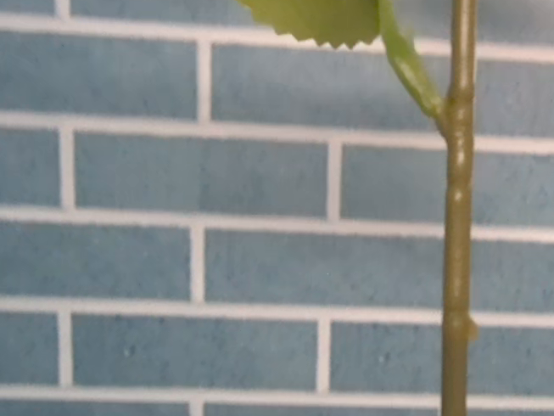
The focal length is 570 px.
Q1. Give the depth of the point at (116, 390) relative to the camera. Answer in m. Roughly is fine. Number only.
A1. 0.31

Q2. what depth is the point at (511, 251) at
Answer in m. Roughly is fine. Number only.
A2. 0.26

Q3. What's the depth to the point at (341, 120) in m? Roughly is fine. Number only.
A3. 0.27

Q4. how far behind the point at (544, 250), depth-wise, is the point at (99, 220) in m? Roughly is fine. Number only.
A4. 0.05

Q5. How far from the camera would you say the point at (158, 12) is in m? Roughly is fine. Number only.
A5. 0.29

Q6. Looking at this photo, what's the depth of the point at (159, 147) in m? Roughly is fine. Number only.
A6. 0.29

